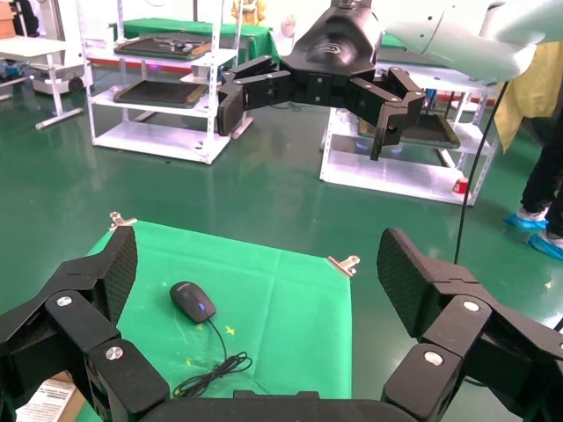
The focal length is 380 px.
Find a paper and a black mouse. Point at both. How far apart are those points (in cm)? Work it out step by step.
Paper: at (53, 397), depth ~ 58.5 cm
Black mouse: at (190, 299), depth ~ 71.7 cm
Offset in the image plane ~ 23.2 cm
Depth offset = 71.7 - 58.5 = 13.2 cm
Total distance = sqrt(offset in the image plane**2 + depth offset**2) = sqrt(23.2**2 + 13.2**2) = 26.7 cm
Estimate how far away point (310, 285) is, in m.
0.83
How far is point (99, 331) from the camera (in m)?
0.09
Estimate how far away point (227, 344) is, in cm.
68.6
